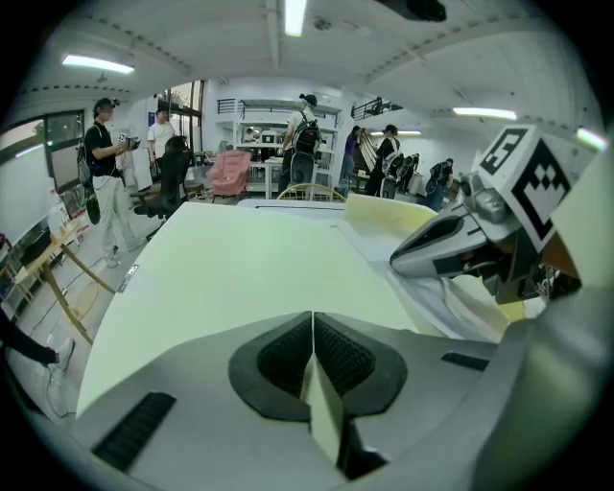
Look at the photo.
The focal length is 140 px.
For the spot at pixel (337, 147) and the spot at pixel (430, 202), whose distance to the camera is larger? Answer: The spot at pixel (430, 202).
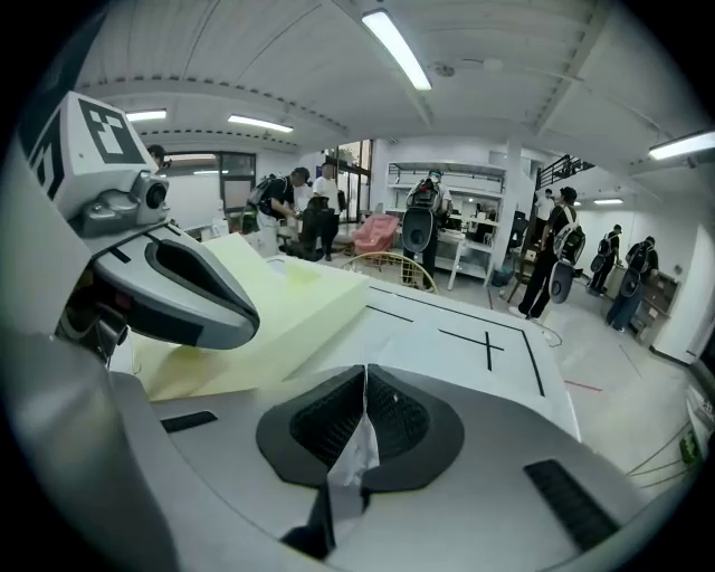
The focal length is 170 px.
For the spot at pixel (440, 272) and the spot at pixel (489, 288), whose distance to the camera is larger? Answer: The spot at pixel (440, 272).
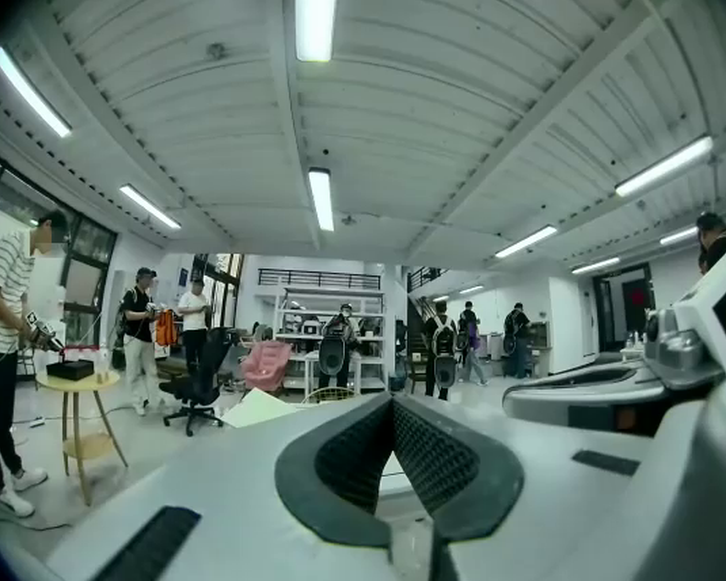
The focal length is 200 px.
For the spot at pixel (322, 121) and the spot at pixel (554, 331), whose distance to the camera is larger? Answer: The spot at pixel (554, 331).
